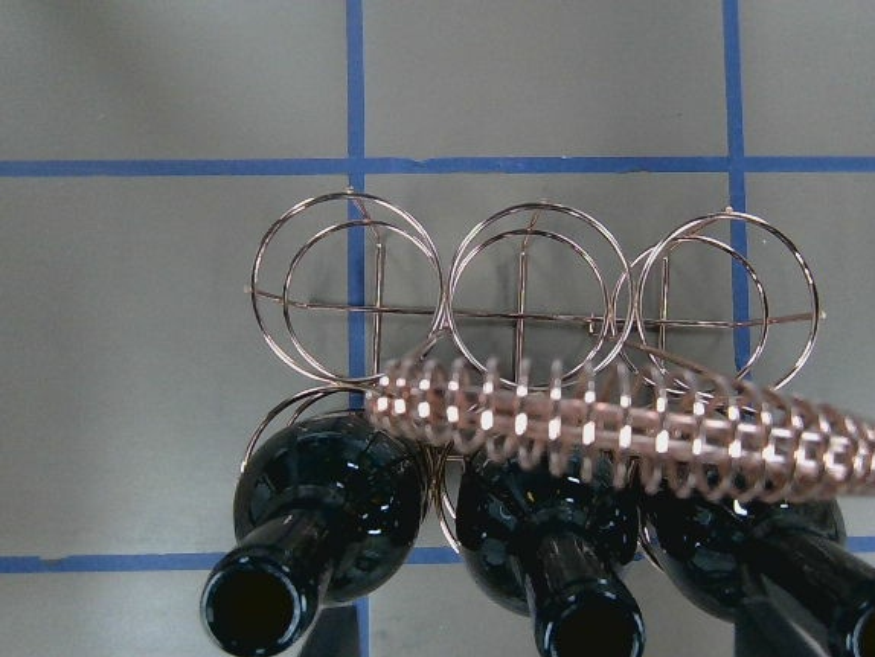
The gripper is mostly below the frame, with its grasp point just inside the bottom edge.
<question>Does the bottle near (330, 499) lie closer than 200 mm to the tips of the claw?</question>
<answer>Yes</answer>
